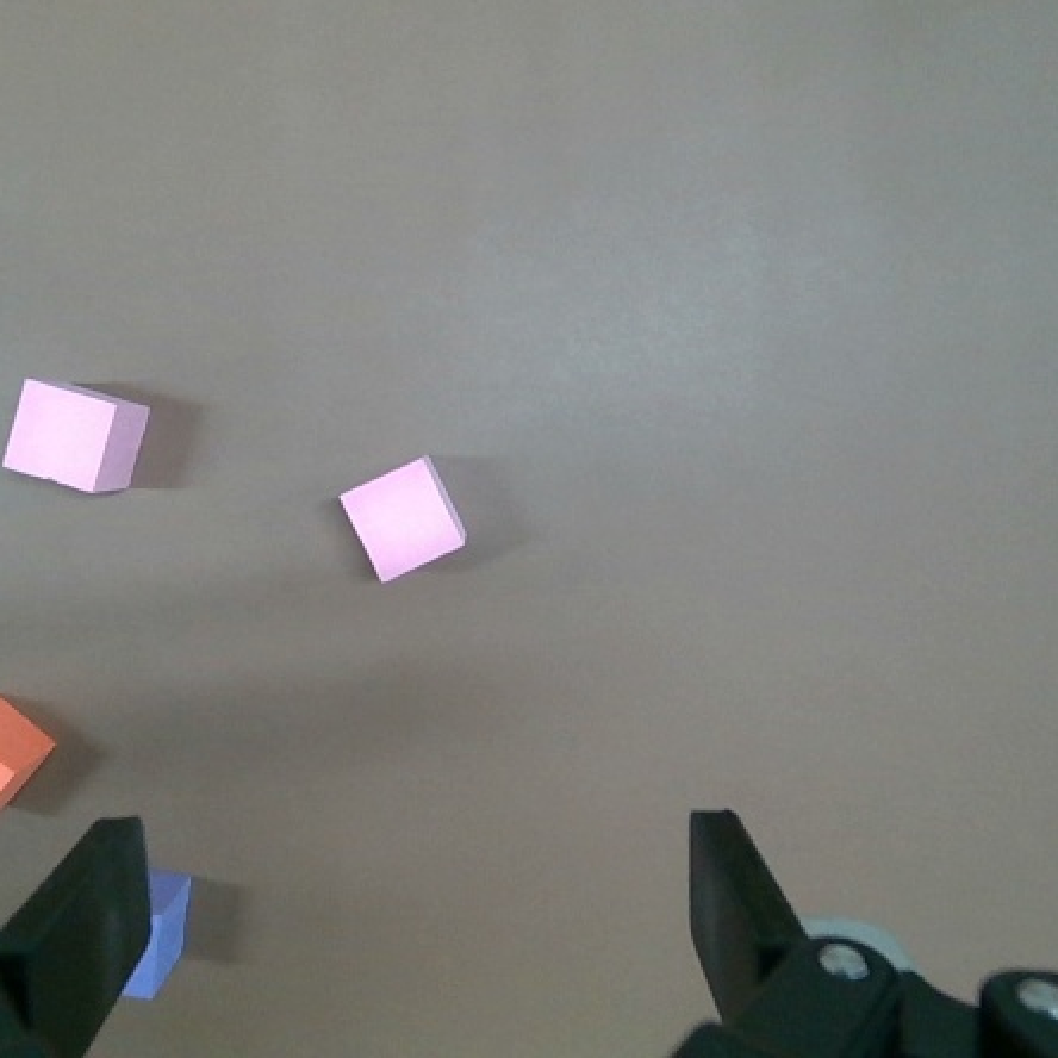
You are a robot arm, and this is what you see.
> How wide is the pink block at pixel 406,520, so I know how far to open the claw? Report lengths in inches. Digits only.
2.3
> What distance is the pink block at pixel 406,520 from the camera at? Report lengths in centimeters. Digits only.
59.0
